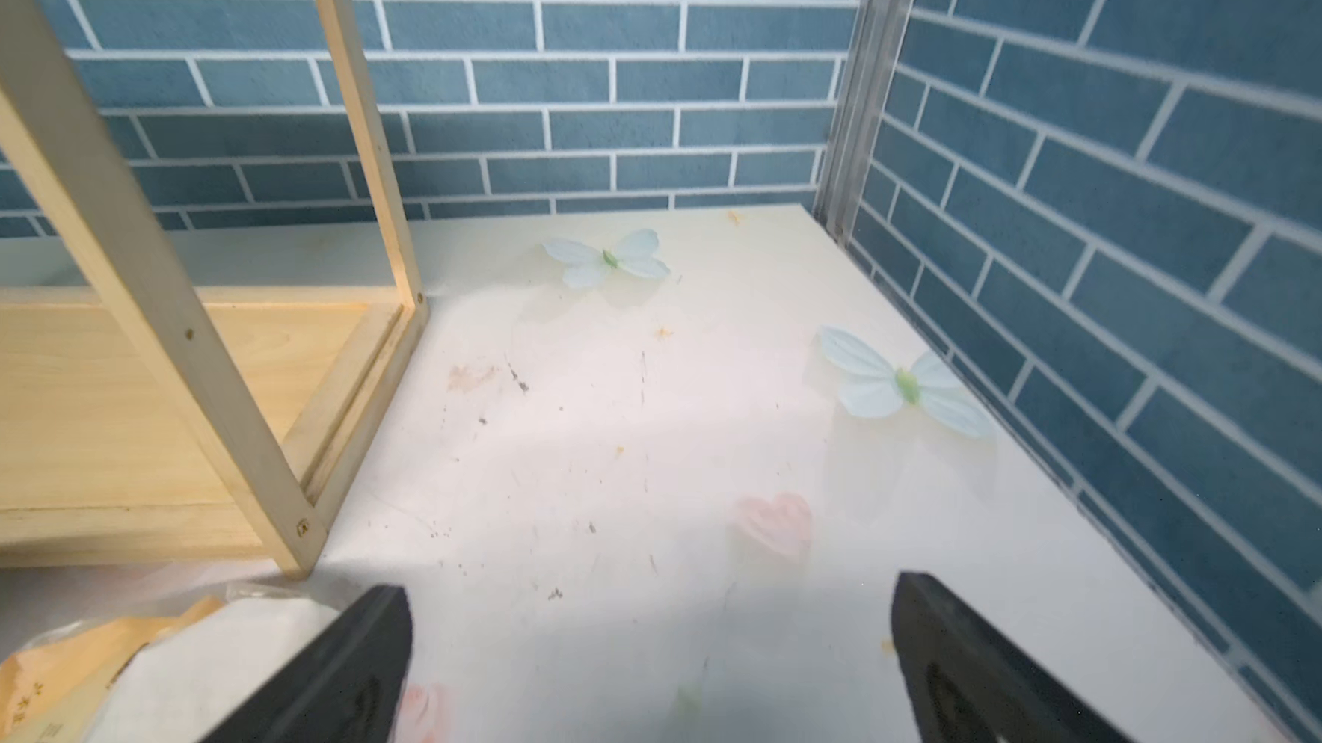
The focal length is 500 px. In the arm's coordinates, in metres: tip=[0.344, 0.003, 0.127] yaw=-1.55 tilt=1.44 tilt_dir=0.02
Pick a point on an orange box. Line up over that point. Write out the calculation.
Orange box: pixel (67, 685)
Going straight down, the gripper lands: below the picture
Offset right in the picture ≈ -0.166 m
Offset up in the picture ≈ 0.012 m
Picture right, in the arm's axes = (cos(yaw), sin(yaw)) = (cos(-1.55), sin(-1.55)) = (0.021, -1.000)
Picture up, in the arm's axes = (-sin(yaw), cos(yaw)) = (1.000, 0.021)
Move = offset right × picture right + offset up × picture up = -0.166 × (0.021, -1.000) + 0.012 × (1.000, 0.021) = (0.009, 0.166) m
Goal = tip + move = (0.344, 0.003) + (0.009, 0.166) = (0.353, 0.169) m
Length of the move = √(0.009² + 0.166²) = 0.166 m
Lined up before moving (within 0.02 m)? 0.166 ≥ 0.02, so no
